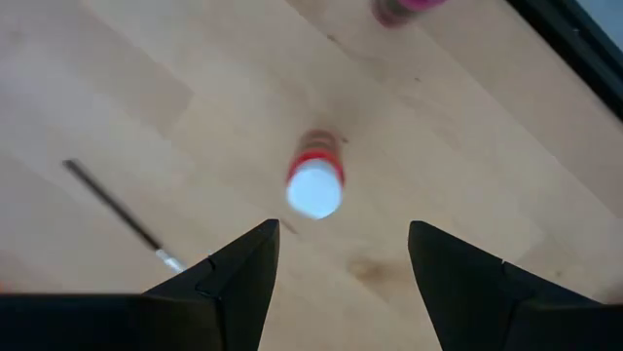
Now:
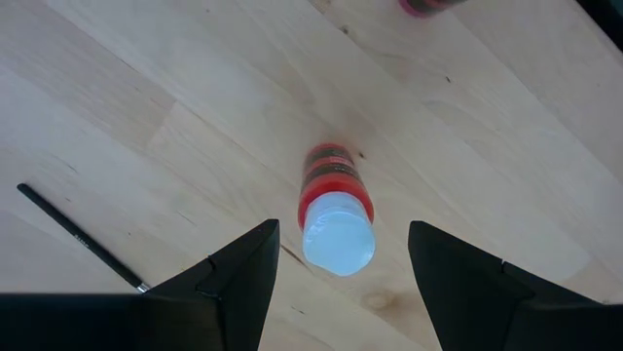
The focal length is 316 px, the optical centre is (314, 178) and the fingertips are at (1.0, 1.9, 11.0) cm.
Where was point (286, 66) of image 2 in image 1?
[283, 66]
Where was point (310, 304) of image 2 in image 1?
[303, 271]
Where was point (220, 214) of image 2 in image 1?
[228, 189]
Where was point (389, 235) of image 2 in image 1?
[370, 209]
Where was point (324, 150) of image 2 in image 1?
[313, 135]
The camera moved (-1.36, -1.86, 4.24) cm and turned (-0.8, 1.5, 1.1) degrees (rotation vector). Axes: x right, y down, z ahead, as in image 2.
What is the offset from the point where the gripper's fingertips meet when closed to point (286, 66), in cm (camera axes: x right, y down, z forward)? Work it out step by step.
Same point in image 1: (283, 66)
Lens distortion: small
Without the rotation = (283, 66) rotated by (0.8, -1.5, -1.1) degrees = (272, 61)
Parallax in x = 272 − 286 = -14 px
Pixels from centre = 272 − 314 = -42 px
Depth = (focal length × move right − pixels from centre × move ahead) / parallax = (316 × (-1.36) − (-42) × 4.24) / (-14) = (-429.76 − (-178.08)) / (-14) = -251.68 / (-14) = 18.0 cm
Right of the camera = (x − centre x) × depth / focal length = (286 − 314) × 18.0 / 316 = -1.6 cm
Down from the camera = (y − centre y) × depth / focal length = (66 − 178) × 18.0 / 316 = -6.4 cm
Offset = (right, down, depth) − fingertips = (-1.6, -6.4, 18.0) − (1.0, 1.9, 11.0) = (-2.6, -8.3, 7.0) cm
Between the fingers? no
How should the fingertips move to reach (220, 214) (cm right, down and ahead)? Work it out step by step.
Same point in image 1: (228, 189)
Lens distortion: small
Without the rotation = (228, 189) rotated by (0.8, -1.5, -1.1) degrees = (219, 186)
Parallax in y = 186 − 214 = -28 px
Pixels from centre = 186 − 178 = 8 px
Depth = (focal length × move down − pixels from centre × move ahead) / parallax = (316 × (-1.86) − 8 × 4.24) / (-28) = (-587.76 − 33.92) / (-28) = -621.68 / (-28) = 22.2 cm
Right of the camera = (x − centre x) × depth / focal length = (220 − 314) × 22.2 / 316 = -6.6 cm
Down from the camera = (y − centre y) × depth / focal length = (214 − 178) × 22.2 / 316 = 2.5 cm
Offset = (right, down, depth) − fingertips = (-6.6, 2.5, 22.2) − (1.0, 1.9, 11.0) = (-7.6, 0.6, 11.2) cm
Between the fingers? no
